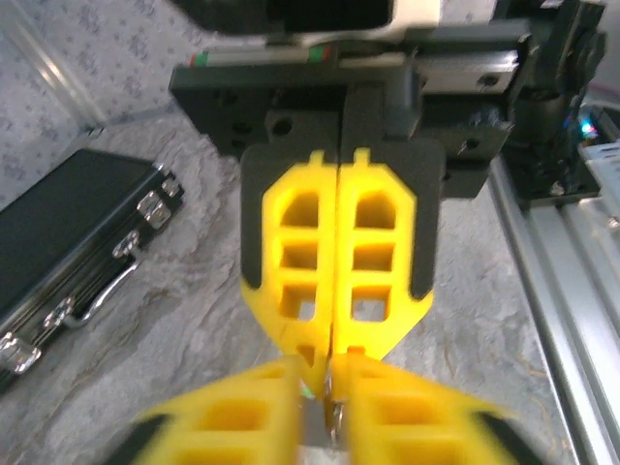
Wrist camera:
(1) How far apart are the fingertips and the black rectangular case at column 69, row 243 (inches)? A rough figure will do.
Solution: 16 in.
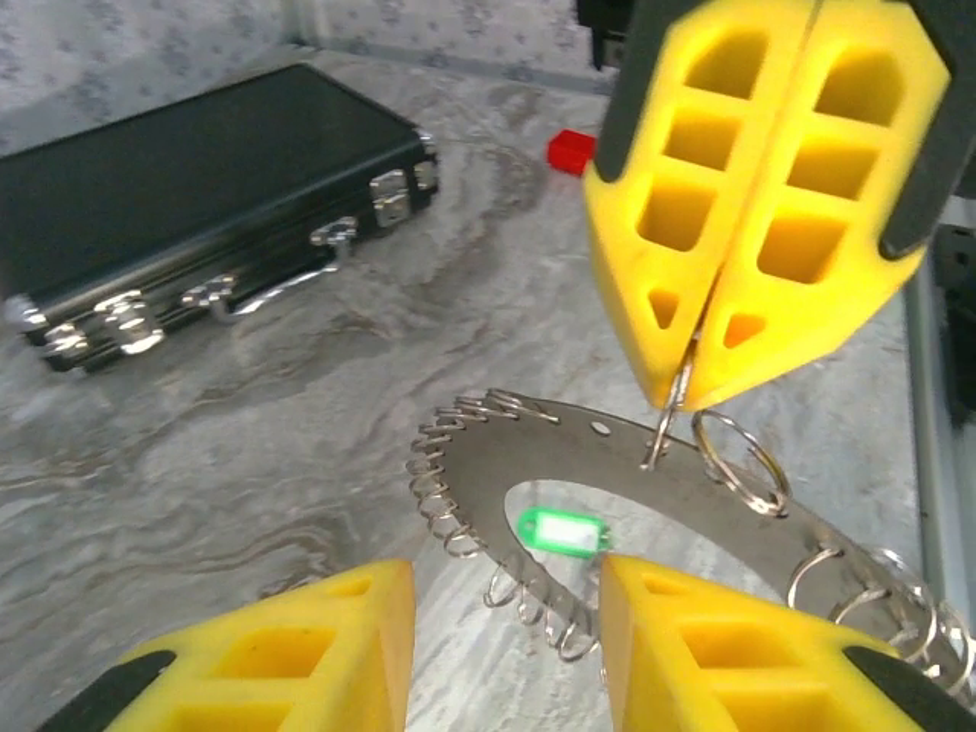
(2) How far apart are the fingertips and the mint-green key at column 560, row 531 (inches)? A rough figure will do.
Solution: 9 in.
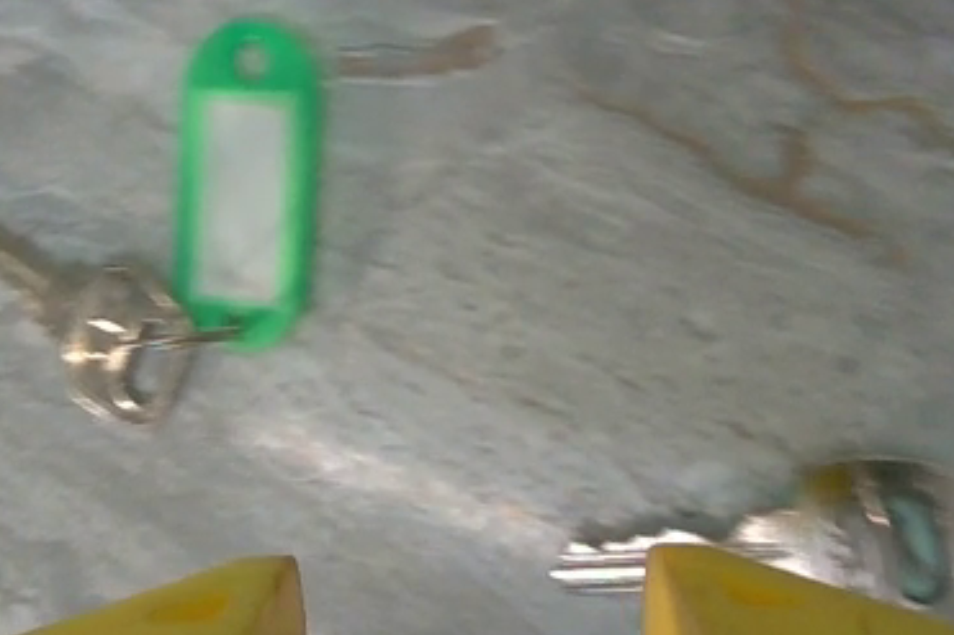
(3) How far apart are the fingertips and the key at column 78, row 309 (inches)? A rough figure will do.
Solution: 4 in.
